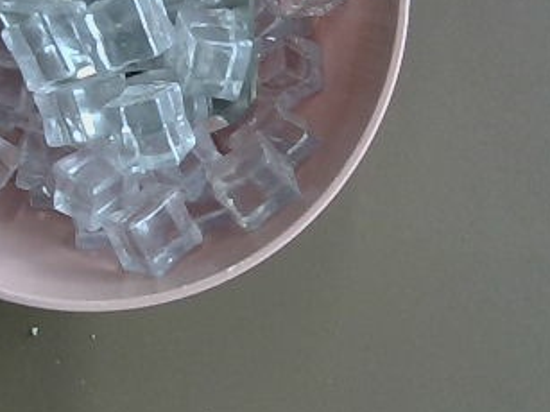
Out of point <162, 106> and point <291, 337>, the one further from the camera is point <291, 337>.
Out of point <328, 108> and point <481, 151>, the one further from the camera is point <481, 151>.
